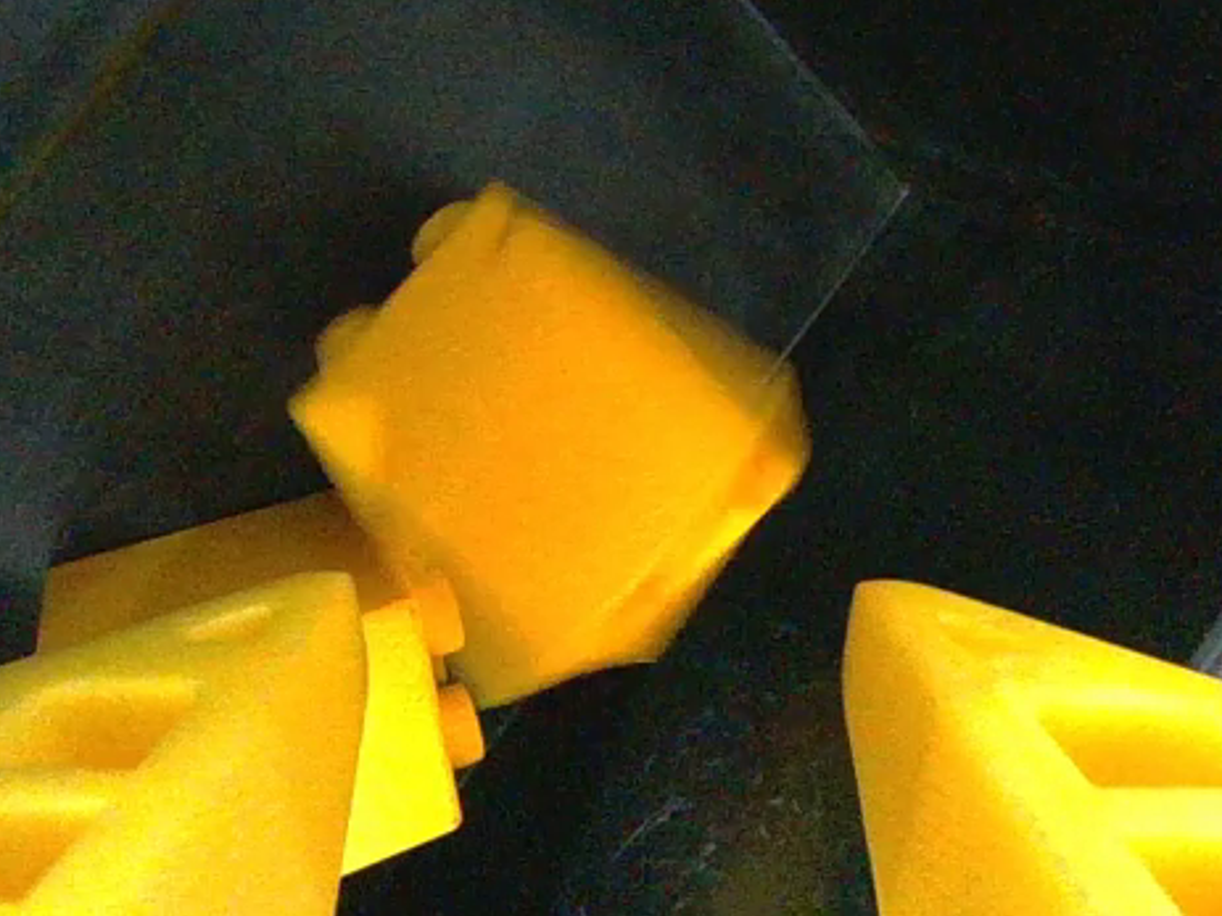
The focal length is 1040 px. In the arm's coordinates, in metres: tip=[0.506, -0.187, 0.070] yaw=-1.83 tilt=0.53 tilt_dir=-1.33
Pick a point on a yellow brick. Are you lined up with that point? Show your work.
Yellow brick: pixel (550, 450)
Where the gripper would land: (535, 549)
Gap right in the image ~ 0.003 m
Gap up in the image ~ 0.010 m
Image right, in the arm's axes = (cos(yaw), sin(yaw)) = (cos(-1.83), sin(-1.83)) = (-0.256, -0.967)
Image up, in the arm's axes = (-sin(yaw), cos(yaw)) = (0.967, -0.256)
Move = gap right * image right + gap up * image up = 0.003 * (-0.256, -0.967) + 0.010 * (0.967, -0.256) = (0.009, -0.005) m
Goal = tip + move = (0.506, -0.187) + (0.009, -0.005) = (0.515, -0.192) m
Distance to move = sqrt(0.009**2 + (-0.005)**2) = 0.010 m
Lined up (within 0.02 m)? 0.010 < 0.02, so yes
